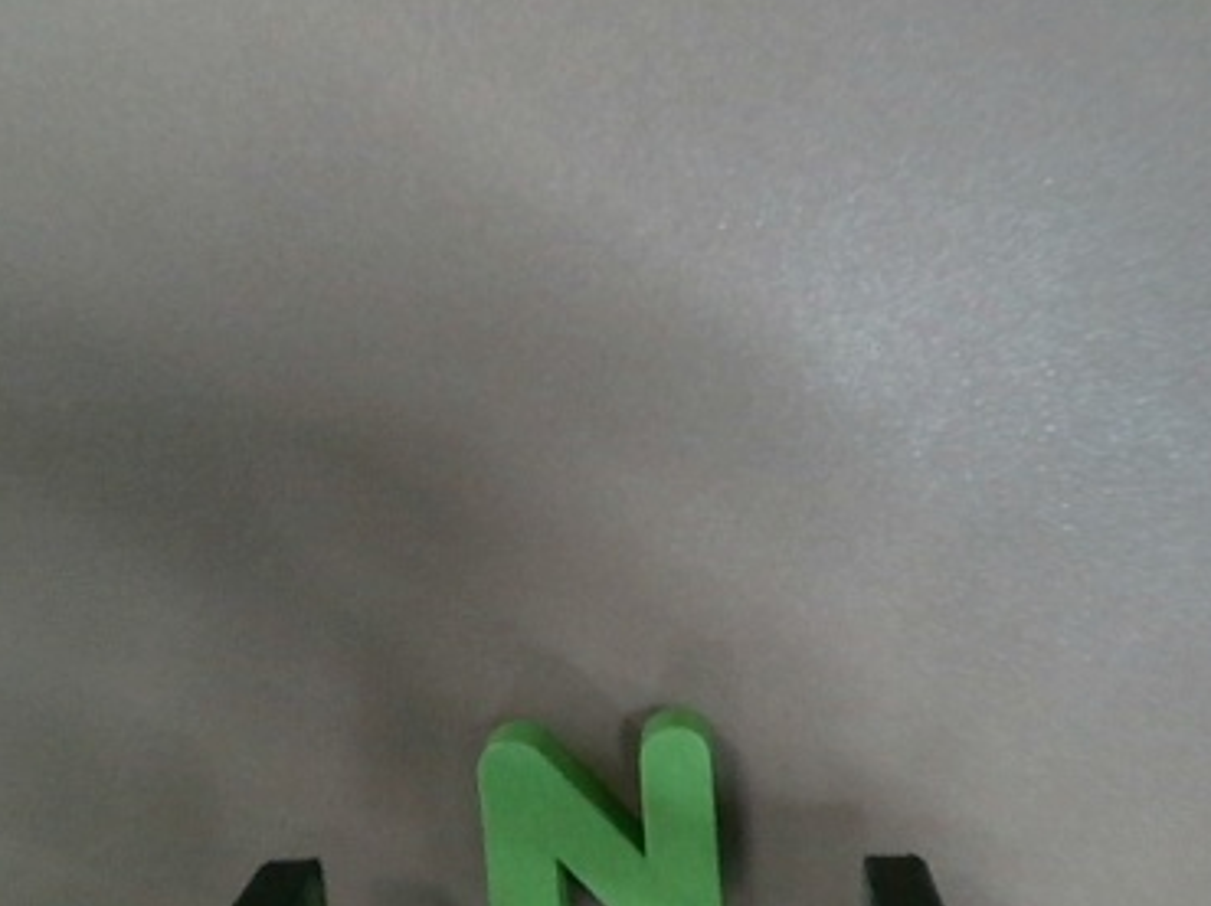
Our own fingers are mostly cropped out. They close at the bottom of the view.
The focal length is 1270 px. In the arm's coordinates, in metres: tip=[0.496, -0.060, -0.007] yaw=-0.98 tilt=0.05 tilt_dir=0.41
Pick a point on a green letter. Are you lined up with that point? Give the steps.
Green letter: at (551, 816)
Where the gripper would land: (594, 904)
Gap right in the image ≈ -0.004 m
Gap up in the image ≈ 0.014 m
Image right, in the arm's axes = (cos(yaw), sin(yaw)) = (cos(-0.98), sin(-0.98)) = (0.557, -0.830)
Image up, in the arm's axes = (-sin(yaw), cos(yaw)) = (0.830, 0.557)
Move = gap right × image right + gap up × image up = -0.004 × (0.557, -0.830) + 0.014 × (0.830, 0.557) = (0.009, 0.011) m
Goal = tip + move = (0.496, -0.060) + (0.009, 0.011) = (0.505, -0.049) m
Distance to move = √(0.009² + 0.011²) = 0.014 m
Lined up (within 0.02 m)? 0.014 < 0.02, so yes
